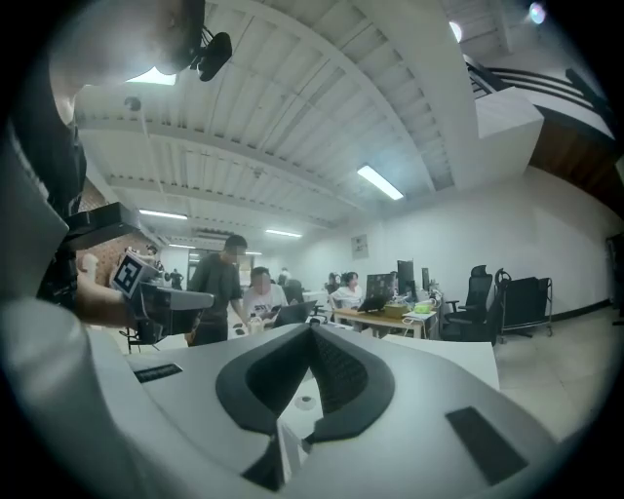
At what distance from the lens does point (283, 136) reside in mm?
1897

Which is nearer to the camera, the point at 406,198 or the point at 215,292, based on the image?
the point at 215,292

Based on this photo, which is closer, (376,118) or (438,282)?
(376,118)

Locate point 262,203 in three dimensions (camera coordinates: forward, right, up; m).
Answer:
(3.838, -1.273, 1.283)

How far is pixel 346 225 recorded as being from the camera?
457.2 cm

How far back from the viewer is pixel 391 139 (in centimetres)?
184.9

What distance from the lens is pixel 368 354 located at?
0.067 meters

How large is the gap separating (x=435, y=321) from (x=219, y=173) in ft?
14.241

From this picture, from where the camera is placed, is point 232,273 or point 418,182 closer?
point 232,273

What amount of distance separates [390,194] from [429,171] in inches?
45.67

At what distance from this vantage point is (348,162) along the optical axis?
2.437m

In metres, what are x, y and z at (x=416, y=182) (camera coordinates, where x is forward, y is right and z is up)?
(2.824, 2.514, 1.574)

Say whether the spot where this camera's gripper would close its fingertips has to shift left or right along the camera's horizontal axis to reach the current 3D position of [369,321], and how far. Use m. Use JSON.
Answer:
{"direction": "right", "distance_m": 0.659}

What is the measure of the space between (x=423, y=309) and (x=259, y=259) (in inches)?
213.77

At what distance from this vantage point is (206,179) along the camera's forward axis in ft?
8.643

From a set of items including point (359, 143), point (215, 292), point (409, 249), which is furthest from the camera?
point (409, 249)

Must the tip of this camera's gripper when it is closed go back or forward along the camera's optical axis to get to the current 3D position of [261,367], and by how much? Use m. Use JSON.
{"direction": "back", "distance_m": 0.043}

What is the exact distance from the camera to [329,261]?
4925 millimetres

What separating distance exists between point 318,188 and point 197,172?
8.371 ft

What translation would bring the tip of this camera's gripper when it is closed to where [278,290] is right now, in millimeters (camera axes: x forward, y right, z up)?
(1699, -383, -466)

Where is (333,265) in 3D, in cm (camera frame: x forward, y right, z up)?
(476.0, 80.7, -51.3)

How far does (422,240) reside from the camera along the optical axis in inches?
116.29

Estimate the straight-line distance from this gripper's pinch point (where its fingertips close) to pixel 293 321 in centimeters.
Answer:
117.1

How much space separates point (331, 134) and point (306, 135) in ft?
1.205

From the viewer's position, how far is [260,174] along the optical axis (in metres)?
2.727

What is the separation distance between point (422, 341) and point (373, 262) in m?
3.267

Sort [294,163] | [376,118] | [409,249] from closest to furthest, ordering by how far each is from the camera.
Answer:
[376,118] < [294,163] < [409,249]
